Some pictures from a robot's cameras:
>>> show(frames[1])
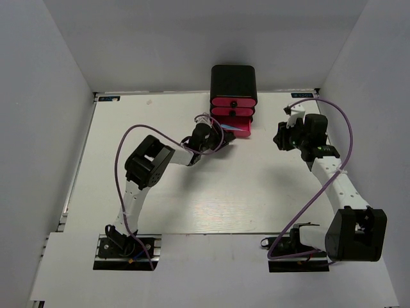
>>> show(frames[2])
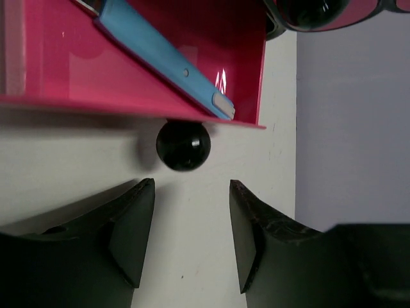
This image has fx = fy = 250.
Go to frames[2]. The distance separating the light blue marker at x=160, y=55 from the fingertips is 7.4cm.
